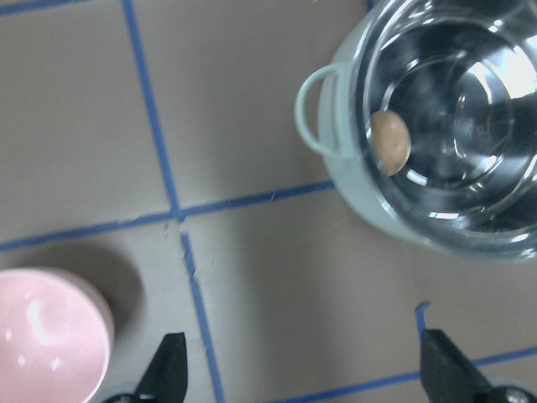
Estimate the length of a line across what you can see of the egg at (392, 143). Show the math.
Real span ≈ 6.0 cm
Edges: (383, 111), (400, 169)
Span in pixels = √((400 - 383)² + (169 - 111)²) = 60 px
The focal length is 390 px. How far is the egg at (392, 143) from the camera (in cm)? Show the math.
Depth = focal length · real span / span in pixels = 390 · 6.0 / 60 = 39.0 cm
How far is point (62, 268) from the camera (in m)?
0.428
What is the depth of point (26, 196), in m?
0.418
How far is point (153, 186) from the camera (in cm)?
42.4
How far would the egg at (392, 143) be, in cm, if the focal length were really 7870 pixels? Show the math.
Depth = focal length · real span / span in pixels = 7870 · 6.0 / 60 = 787.0 cm
